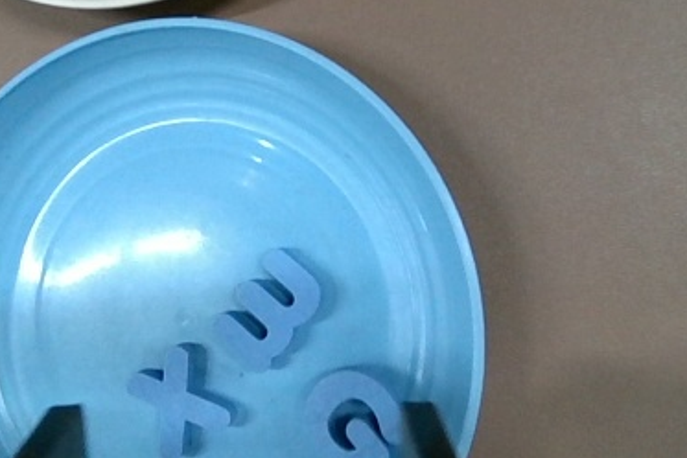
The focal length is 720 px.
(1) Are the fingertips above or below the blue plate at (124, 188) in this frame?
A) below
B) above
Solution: A)
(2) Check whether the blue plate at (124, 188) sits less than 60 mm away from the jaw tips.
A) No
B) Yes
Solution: A)
